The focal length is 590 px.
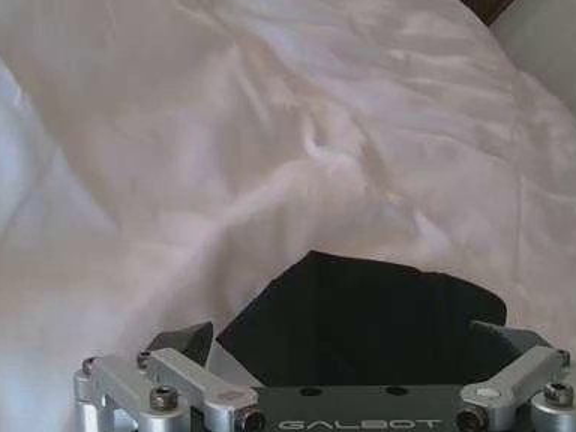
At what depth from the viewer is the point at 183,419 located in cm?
12.3

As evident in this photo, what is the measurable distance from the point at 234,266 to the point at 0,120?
113mm

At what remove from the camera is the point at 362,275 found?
0.317 meters

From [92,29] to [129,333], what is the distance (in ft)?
0.551

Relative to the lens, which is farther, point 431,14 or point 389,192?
point 431,14

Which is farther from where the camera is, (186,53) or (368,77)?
(368,77)

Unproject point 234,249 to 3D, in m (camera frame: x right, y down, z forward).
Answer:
(-0.025, 0.016, 0.278)

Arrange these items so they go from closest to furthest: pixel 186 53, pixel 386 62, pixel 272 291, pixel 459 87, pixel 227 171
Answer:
pixel 272 291, pixel 227 171, pixel 186 53, pixel 386 62, pixel 459 87

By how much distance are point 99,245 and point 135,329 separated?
0.043 metres

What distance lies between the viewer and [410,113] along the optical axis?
60.2cm

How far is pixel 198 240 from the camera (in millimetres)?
271

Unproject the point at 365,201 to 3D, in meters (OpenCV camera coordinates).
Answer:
(0.050, -0.009, 0.383)

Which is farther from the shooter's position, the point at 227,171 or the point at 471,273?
the point at 471,273

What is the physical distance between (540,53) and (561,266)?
299.6 centimetres

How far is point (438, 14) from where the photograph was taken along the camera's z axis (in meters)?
1.082

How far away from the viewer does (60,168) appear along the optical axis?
9.80 inches

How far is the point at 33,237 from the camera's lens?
0.224m

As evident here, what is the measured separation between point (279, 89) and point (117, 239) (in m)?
0.241

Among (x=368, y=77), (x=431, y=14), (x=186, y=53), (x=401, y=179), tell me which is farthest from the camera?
(x=431, y=14)

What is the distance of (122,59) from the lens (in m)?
0.315

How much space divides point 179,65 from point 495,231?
0.308m

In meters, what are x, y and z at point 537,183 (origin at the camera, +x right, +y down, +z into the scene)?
(0.305, -0.039, 0.710)

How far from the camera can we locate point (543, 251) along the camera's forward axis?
1.804 ft
